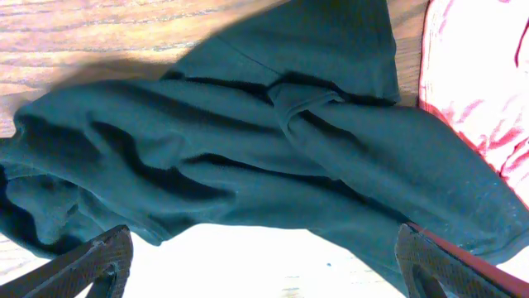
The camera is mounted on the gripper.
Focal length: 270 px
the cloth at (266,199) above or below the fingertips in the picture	above
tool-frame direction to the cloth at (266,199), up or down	down
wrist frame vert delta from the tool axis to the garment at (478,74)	up by 1.1 inches
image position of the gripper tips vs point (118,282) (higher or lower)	higher
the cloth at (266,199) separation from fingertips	7.3 inches
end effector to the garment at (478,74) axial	8.0 inches
